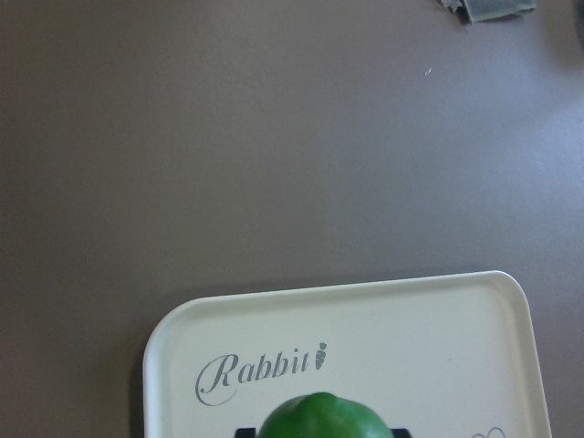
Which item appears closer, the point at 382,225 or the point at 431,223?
the point at 382,225

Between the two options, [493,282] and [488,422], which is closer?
[488,422]

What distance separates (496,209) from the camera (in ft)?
1.26

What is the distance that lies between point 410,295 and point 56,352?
236 mm

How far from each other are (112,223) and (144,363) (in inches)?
3.20

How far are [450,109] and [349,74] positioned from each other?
4.16 inches

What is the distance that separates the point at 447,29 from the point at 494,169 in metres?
0.14

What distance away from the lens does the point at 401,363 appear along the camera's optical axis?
0.31m

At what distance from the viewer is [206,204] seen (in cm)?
27.1

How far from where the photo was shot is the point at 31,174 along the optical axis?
232 mm

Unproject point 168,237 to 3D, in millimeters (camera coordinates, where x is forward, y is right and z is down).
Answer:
(257, -75, 10)

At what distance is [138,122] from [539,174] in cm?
37.3

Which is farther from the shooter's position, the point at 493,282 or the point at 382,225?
the point at 493,282

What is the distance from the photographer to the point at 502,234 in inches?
14.98

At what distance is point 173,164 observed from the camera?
0.874 feet

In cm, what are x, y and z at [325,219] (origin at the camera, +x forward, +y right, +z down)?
(30.6, 2.4, -0.1)

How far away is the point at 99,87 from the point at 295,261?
0.538 ft

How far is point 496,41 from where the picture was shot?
0.43 m

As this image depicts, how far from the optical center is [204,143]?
0.28 metres

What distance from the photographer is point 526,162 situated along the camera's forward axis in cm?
41.3

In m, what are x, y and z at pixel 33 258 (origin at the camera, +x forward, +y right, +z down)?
(0.225, -0.138, 0.020)

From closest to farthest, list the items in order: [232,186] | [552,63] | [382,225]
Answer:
[232,186]
[382,225]
[552,63]

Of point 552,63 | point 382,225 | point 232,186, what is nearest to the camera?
point 232,186
